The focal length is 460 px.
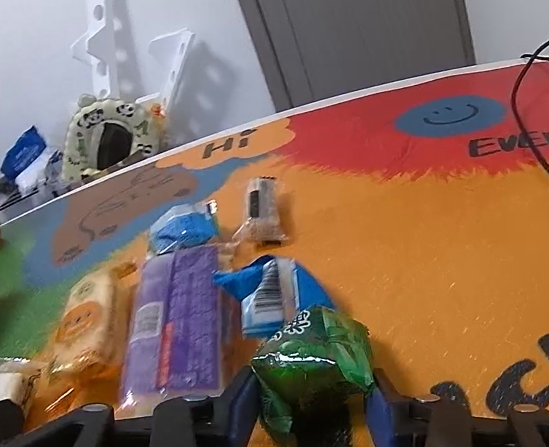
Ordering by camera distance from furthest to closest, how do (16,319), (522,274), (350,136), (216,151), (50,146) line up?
(50,146) → (216,151) → (350,136) → (16,319) → (522,274)

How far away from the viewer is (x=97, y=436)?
7.6cm

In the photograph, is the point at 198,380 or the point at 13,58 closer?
the point at 198,380

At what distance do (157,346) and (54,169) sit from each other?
1762mm

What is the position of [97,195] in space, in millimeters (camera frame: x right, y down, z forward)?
(-196, -34, 484)

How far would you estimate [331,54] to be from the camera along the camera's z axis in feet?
5.875

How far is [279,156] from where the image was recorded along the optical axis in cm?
39.3

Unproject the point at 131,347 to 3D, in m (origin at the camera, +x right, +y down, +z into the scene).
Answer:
(-0.063, 0.053, 0.190)

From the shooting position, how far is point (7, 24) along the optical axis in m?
1.670

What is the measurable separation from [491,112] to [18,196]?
216.7 centimetres

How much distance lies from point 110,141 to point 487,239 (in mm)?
1664

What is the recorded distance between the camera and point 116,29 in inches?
66.97

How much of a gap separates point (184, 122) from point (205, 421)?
1941mm

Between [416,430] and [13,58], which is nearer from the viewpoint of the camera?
[416,430]

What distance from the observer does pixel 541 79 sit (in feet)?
1.236

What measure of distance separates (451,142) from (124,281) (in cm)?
24.5

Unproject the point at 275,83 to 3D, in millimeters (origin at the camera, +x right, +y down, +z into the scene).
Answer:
(-3, -583, 1856)

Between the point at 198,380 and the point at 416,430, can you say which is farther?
the point at 198,380

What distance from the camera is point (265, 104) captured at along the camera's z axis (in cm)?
190.5

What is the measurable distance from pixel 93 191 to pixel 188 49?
1.309m

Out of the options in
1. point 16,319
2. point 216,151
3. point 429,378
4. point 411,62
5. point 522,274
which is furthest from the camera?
point 411,62

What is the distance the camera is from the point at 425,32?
1.722 m

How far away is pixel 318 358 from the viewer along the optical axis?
12.7 centimetres
